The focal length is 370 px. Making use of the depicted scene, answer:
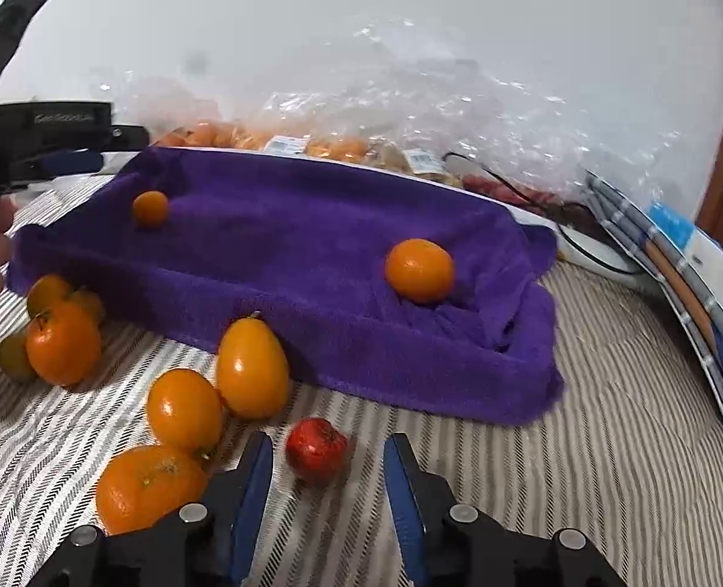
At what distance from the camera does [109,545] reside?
4.9cm

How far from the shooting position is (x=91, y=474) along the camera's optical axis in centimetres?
10.8

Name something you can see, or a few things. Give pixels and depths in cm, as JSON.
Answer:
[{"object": "towel", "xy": [321, 229], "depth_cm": 28.1}, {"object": "small red fruit", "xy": [318, 451], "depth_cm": 12.1}]

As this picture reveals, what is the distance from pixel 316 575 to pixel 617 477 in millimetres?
159

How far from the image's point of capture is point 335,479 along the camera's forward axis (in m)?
0.13

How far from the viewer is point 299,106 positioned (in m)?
0.43

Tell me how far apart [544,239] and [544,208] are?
3.39 inches

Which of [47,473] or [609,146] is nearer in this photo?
[47,473]

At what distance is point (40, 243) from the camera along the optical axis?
0.581 feet

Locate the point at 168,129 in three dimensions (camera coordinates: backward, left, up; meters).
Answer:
(-0.377, 0.226, 0.210)

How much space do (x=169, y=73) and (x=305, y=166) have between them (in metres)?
0.35

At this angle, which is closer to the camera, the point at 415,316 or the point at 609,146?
the point at 415,316

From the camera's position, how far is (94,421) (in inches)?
5.06

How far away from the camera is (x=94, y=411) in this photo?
0.13 metres

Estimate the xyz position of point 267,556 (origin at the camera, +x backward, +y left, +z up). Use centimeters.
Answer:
(-10.1, 3.1, -8.9)

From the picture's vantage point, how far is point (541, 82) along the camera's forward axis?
0.39 m

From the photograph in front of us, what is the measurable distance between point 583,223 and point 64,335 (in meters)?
0.44

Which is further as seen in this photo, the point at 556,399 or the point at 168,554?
the point at 556,399
